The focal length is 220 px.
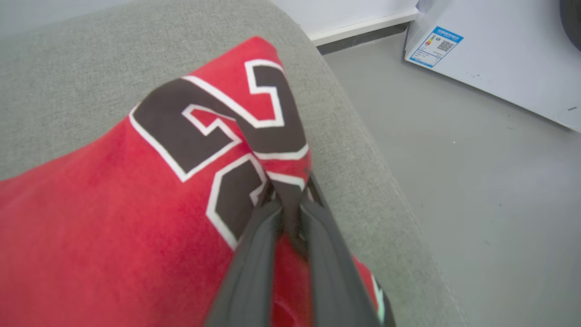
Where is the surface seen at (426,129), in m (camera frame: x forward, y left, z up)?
(0.582, -0.360, 0.084)

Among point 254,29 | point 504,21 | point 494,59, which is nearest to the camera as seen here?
point 254,29

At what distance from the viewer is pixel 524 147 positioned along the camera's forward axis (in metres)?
0.58

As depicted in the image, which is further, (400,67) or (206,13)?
(400,67)

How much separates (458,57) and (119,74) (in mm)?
736

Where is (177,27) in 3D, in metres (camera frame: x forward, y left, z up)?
(0.173, 0.089, 0.105)

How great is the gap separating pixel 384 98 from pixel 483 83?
0.29m

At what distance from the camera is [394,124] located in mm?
581

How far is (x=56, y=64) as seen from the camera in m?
0.15

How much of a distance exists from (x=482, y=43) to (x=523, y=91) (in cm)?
19.9

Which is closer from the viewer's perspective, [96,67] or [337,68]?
[96,67]

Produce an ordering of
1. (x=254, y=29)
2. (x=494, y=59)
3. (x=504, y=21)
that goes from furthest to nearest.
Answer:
(x=494, y=59) → (x=504, y=21) → (x=254, y=29)

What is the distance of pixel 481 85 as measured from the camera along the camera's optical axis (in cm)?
61.0

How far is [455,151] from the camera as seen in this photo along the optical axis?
56.6cm

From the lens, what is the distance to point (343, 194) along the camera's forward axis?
0.13m

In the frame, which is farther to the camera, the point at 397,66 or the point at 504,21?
the point at 397,66

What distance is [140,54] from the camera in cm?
15.7

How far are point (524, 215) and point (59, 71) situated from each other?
0.81 metres

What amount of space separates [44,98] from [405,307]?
250 mm

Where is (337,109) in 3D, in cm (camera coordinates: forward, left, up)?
(16.0, -3.5, 3.7)

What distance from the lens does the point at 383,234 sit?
0.425 feet

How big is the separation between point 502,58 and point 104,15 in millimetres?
776

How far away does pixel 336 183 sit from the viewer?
0.445 ft
